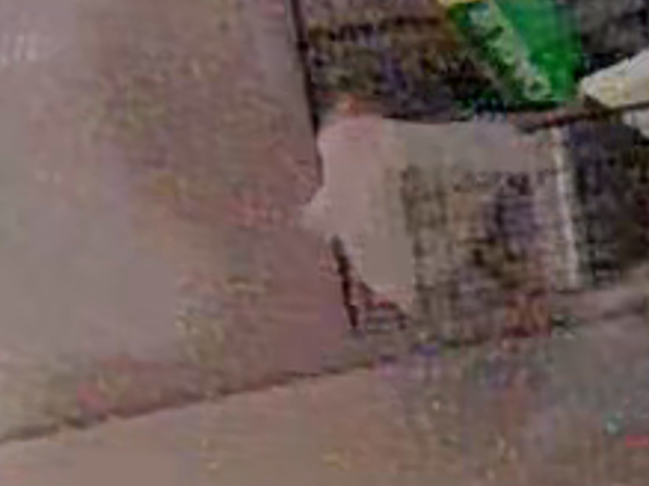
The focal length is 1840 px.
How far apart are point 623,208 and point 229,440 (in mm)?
207

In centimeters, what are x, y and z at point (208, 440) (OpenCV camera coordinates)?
(-5.0, 8.6, 82.0)

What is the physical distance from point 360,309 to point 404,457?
0.070m

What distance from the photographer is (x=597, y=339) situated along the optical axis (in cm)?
84.9

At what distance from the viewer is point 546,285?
33.15 inches

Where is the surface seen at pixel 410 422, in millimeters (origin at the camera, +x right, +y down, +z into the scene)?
(39, 81, 835)

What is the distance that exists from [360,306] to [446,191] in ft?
0.211

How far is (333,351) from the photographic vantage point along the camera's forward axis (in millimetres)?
828

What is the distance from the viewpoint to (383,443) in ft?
2.732

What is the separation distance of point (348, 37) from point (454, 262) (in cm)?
15.5

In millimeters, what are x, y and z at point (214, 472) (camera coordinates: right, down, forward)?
(-47, 100, 819)

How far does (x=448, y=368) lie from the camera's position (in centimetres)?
83.7

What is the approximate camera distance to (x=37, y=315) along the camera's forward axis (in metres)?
1.030

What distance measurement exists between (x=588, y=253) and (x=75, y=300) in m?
0.310

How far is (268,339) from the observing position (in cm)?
82.2

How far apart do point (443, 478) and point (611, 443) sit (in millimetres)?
83

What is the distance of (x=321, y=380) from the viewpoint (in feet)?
2.711

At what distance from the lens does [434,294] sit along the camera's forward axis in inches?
32.74
